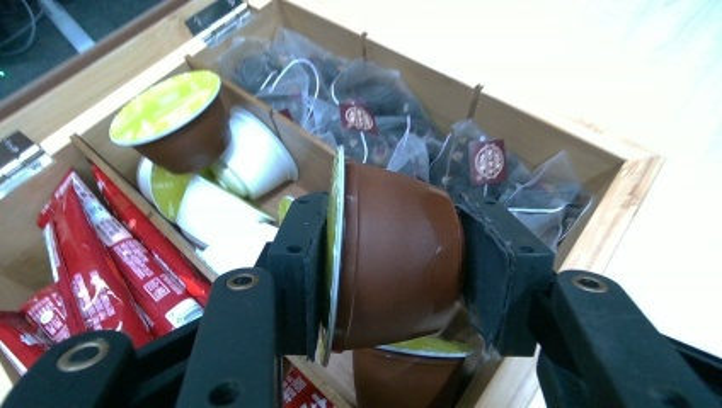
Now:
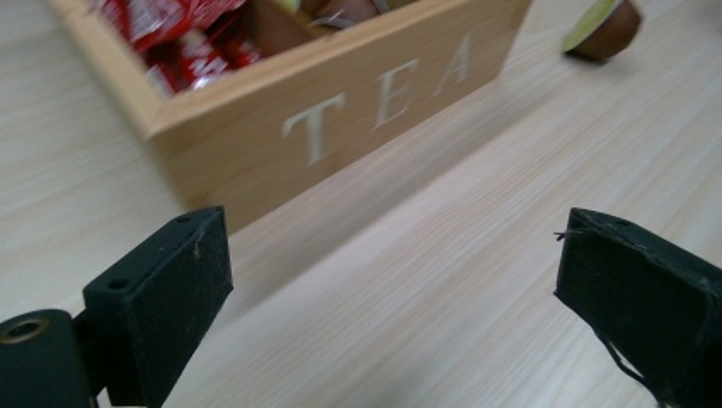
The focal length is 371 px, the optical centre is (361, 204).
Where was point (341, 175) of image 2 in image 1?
out of view
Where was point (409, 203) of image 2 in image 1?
out of view
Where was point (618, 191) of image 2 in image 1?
out of view
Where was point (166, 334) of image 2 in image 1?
on the gripper
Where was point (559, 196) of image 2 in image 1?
out of view
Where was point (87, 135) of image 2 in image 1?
out of view
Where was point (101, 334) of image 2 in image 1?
on the gripper
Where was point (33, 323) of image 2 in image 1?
on the gripper
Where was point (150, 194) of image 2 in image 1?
out of view
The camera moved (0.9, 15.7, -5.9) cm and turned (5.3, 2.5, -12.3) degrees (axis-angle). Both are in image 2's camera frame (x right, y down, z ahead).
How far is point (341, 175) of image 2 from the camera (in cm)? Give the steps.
Match in image 1: out of view, so can't triangulate
Estimated depth ≈ 20.3 cm
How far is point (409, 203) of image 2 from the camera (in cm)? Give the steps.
Match in image 1: out of view, so can't triangulate
Estimated depth ≈ 19.7 cm
